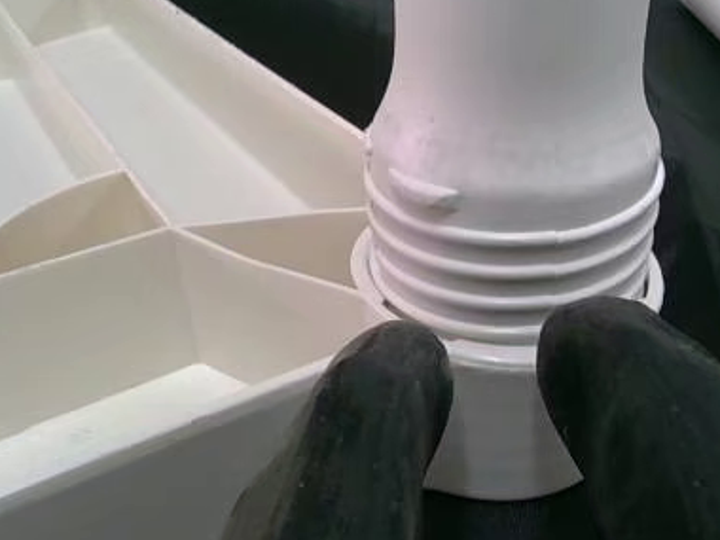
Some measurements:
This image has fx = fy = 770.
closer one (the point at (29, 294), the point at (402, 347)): point at (402, 347)
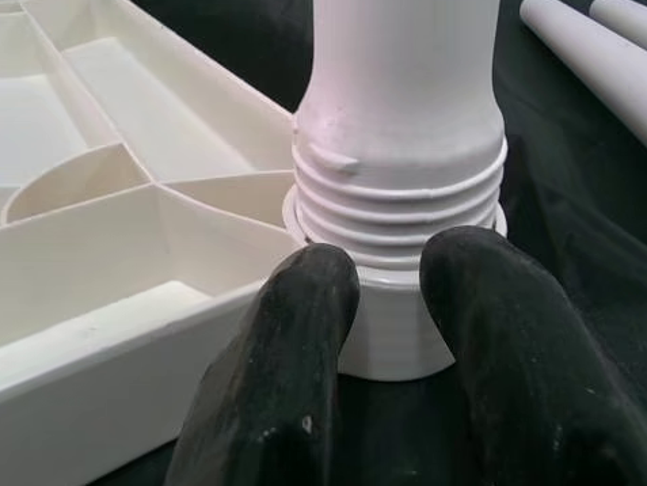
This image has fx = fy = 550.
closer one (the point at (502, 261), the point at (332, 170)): point at (502, 261)
